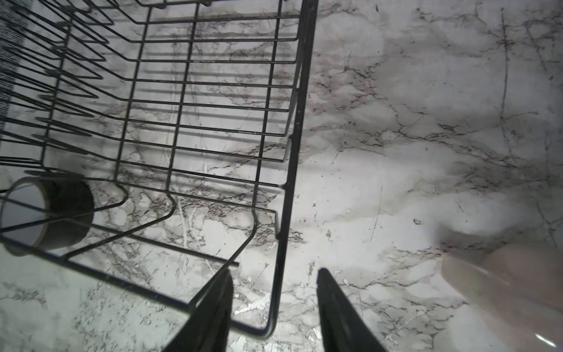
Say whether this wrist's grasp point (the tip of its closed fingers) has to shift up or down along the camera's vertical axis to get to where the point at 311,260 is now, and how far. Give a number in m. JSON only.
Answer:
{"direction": "down", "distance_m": 0.040}

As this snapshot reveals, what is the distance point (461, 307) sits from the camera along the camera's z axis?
17.9 cm

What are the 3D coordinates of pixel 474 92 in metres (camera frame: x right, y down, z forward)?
(0.198, -0.072, 0.195)

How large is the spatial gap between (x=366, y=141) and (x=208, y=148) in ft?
0.62

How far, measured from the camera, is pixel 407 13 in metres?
0.22

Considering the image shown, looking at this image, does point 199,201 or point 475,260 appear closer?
point 475,260

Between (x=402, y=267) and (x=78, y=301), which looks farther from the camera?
(x=78, y=301)

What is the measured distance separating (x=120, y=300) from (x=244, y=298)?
0.580ft

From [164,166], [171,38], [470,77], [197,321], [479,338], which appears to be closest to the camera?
[197,321]

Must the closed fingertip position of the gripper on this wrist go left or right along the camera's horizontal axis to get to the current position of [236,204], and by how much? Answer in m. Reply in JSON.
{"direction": "left", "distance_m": 0.046}

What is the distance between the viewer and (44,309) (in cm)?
28.9

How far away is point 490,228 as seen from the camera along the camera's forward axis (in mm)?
180

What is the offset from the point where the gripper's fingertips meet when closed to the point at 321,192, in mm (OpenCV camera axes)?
(52, -28, 122)

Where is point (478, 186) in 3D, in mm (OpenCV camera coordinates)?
(192, 14, 185)

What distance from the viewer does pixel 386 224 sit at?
199 millimetres

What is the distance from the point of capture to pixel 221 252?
237 millimetres

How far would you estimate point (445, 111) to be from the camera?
198 mm

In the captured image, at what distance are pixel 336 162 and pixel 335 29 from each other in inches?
5.94

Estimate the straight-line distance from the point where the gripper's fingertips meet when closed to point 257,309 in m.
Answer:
0.16

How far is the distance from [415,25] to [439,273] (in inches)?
9.47

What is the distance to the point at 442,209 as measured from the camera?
0.623 feet

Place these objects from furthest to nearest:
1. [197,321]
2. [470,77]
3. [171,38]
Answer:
[171,38]
[470,77]
[197,321]

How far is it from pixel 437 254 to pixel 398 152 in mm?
98

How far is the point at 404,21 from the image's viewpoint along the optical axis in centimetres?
21.7

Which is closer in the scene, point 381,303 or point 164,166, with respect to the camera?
point 381,303

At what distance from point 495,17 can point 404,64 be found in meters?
0.09

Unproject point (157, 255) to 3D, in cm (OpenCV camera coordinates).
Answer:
(-15.3, 10.4, 25.8)
